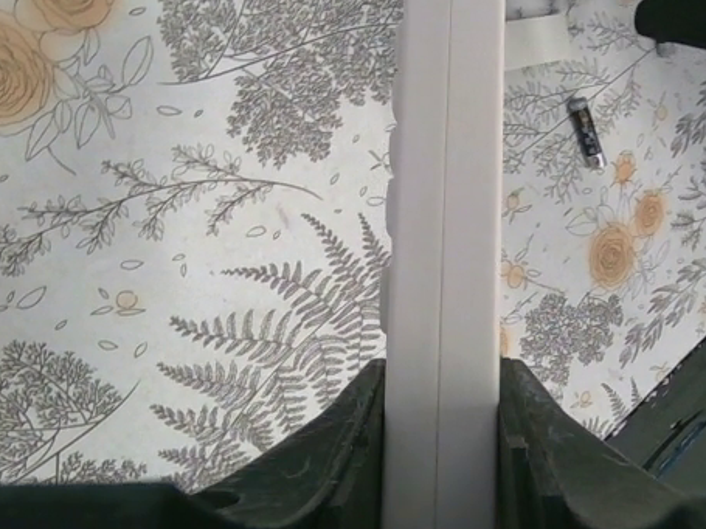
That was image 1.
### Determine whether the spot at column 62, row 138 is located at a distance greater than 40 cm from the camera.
no

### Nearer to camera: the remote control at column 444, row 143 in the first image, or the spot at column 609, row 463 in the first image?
the spot at column 609, row 463 in the first image

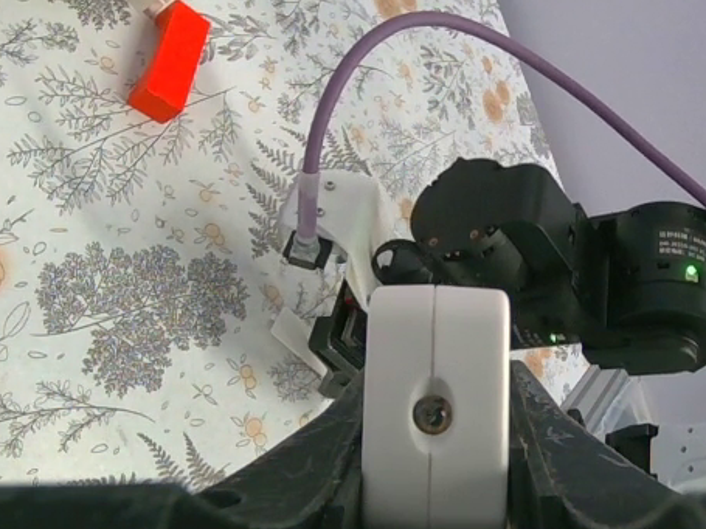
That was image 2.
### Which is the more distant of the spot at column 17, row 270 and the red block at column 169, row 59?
the red block at column 169, row 59

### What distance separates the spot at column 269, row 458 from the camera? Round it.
approximately 9 cm

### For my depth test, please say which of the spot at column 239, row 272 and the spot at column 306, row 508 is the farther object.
the spot at column 239, row 272

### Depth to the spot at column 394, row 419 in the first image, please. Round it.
approximately 11 cm

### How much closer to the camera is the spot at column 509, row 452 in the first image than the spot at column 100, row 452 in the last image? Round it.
29 cm

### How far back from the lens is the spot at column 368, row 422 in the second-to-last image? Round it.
approximately 11 cm

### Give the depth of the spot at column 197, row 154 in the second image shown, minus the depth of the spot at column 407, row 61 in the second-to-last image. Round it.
35 cm

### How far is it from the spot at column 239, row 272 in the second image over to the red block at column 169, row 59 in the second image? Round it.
approximately 14 cm

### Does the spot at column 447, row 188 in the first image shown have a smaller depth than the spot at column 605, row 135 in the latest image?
yes

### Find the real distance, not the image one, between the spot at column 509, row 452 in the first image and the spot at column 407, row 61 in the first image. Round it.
approximately 7 cm

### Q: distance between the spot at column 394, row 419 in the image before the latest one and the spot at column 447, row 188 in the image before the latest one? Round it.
approximately 4 cm

